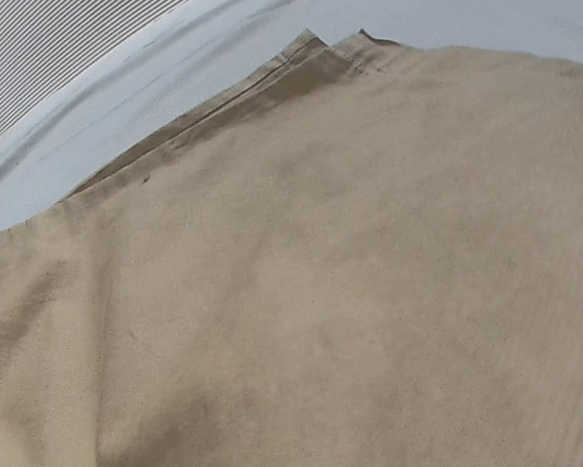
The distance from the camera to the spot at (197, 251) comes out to 15.0 centimetres.
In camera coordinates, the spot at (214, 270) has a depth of 13.7 centimetres.
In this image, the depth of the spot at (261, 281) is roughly 12.8 centimetres.
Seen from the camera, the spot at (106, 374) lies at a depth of 11.3 centimetres.
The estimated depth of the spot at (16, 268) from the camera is 18.9 centimetres.
